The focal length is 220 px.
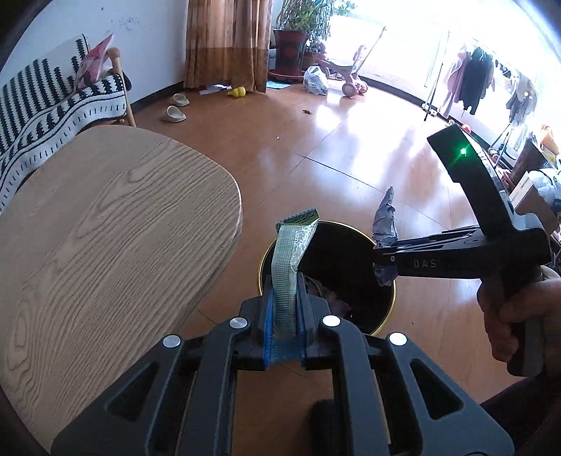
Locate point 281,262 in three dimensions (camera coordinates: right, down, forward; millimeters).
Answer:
(0, 19, 116)

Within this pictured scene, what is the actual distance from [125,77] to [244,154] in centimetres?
82.4

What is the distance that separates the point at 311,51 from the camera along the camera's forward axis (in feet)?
5.51

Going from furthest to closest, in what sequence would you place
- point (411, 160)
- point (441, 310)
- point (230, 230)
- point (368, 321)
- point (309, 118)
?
point (309, 118) > point (411, 160) > point (441, 310) > point (368, 321) > point (230, 230)

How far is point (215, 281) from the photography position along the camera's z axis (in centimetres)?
14.5

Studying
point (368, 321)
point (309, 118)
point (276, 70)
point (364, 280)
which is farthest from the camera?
point (276, 70)

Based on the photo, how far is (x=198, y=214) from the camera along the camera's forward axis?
6.68 inches

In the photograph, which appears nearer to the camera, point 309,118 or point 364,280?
point 364,280

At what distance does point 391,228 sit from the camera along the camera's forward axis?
0.721ft

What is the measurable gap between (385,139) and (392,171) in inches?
15.71

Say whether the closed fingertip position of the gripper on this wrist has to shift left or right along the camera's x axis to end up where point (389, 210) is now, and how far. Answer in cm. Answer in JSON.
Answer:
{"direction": "right", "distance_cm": 12.4}

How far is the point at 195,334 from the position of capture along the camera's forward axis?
0.49 metres

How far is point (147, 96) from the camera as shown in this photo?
54.88 inches

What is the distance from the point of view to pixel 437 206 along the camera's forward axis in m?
0.87

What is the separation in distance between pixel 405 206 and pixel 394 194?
0.08 meters

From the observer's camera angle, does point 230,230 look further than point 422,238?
No

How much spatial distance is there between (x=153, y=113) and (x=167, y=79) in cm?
49.9

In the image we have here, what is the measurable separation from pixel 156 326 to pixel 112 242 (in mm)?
90

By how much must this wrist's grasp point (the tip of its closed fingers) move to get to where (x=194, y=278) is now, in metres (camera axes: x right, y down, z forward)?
(-0.059, 0.000, 0.005)

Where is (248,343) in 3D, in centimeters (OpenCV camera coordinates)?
(-1.2, 4.2, 6.9)

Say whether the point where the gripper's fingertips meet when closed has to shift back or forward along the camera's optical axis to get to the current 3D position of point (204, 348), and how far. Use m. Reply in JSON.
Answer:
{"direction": "back", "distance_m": 0.071}

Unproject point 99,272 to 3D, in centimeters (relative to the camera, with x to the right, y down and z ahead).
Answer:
(-14.8, 3.7, 12.6)

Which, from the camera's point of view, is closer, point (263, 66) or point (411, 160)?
point (411, 160)

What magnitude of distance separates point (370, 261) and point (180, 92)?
2.18m

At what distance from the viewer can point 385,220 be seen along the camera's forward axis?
22.7cm

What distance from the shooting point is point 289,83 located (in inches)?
71.83

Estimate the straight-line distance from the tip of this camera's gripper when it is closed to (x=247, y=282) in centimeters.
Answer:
48.6
